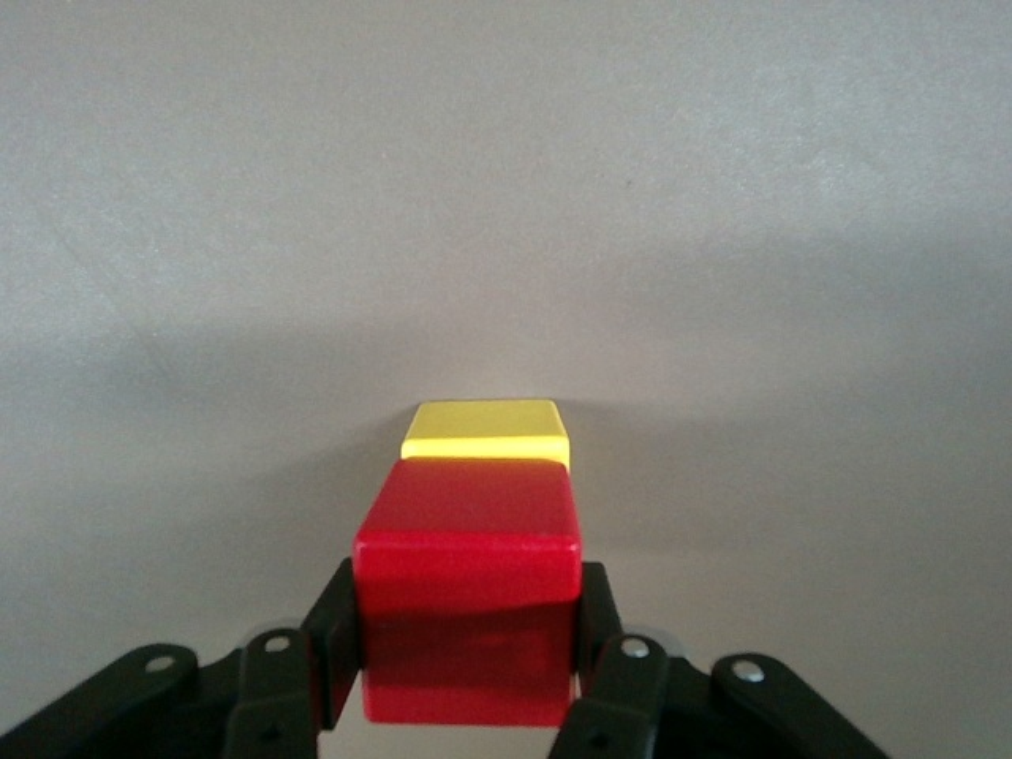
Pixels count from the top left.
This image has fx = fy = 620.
- Down or up in the picture: which way must the yellow block at (x=525, y=427) go to end up at the red block at (x=465, y=560)?
- Down.
- If the gripper fingers can only open to 3 centimetres, is the red block at (x=465, y=560) narrow enough to fit between them? Answer yes or no.
- No.
